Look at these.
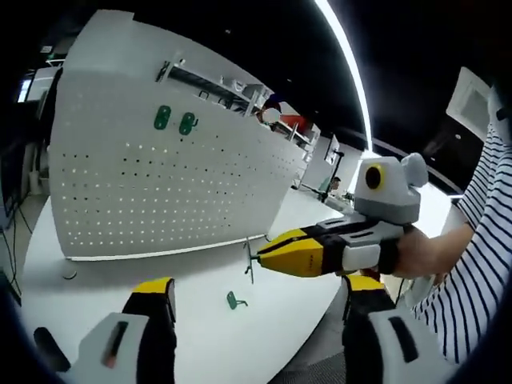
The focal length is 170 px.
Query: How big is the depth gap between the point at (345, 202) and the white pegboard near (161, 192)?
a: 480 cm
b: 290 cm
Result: b
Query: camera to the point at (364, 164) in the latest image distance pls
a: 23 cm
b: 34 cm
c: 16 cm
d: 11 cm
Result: c
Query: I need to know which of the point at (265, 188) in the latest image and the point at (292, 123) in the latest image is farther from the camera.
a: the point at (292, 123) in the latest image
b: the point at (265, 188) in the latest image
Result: a
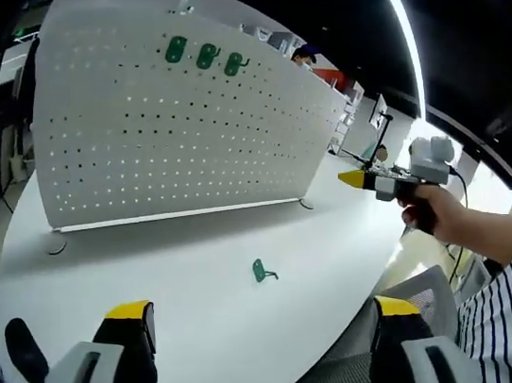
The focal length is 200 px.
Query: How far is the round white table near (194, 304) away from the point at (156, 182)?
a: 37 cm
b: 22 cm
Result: b
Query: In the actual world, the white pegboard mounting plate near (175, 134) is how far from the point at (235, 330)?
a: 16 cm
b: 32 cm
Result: b
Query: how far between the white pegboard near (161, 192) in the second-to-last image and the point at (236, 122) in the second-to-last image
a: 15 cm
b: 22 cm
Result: b
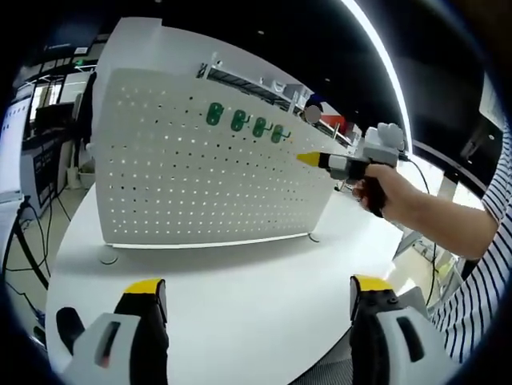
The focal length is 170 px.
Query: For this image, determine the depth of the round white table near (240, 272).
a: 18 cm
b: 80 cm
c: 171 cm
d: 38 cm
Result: d
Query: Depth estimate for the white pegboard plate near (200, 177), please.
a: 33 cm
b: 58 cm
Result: a
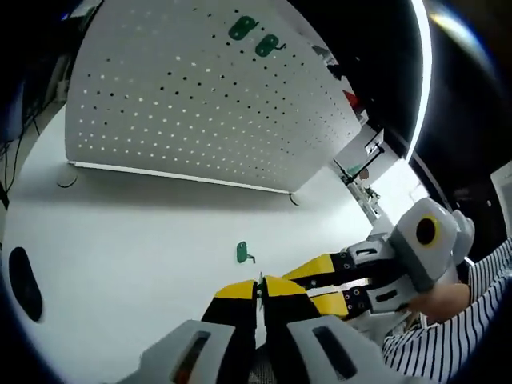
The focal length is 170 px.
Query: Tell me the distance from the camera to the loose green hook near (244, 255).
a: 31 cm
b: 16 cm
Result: a
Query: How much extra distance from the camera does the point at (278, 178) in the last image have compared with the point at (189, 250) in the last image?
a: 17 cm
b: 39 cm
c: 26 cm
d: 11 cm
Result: c
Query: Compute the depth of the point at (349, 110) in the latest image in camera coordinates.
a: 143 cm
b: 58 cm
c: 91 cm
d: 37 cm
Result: d
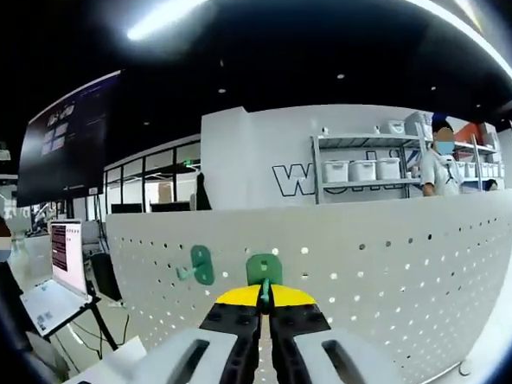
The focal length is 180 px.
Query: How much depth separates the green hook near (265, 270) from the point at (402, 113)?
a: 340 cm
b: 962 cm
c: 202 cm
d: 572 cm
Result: c
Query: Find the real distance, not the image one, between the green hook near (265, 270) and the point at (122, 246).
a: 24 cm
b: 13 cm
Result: a
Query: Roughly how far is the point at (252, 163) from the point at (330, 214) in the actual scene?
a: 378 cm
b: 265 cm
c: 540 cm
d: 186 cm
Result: b
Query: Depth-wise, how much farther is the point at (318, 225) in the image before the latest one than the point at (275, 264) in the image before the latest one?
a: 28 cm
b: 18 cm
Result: a
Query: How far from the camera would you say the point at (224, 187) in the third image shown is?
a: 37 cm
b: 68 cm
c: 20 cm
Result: a
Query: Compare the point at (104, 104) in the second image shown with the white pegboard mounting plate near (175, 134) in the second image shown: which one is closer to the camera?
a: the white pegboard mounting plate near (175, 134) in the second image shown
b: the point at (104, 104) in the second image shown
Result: b
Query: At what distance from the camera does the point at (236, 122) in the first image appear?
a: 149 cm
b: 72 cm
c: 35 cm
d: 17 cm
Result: c
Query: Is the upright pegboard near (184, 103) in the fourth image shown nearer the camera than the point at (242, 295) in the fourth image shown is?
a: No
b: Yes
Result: a
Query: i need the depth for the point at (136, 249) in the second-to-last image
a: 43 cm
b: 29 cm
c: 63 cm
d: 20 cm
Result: d
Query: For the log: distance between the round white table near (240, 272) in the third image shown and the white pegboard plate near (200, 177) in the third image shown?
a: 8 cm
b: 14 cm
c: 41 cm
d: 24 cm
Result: d
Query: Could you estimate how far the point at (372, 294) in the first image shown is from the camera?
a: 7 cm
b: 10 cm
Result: a
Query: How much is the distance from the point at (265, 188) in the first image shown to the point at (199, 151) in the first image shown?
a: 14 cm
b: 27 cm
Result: b
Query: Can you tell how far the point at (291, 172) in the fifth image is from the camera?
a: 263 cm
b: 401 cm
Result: a
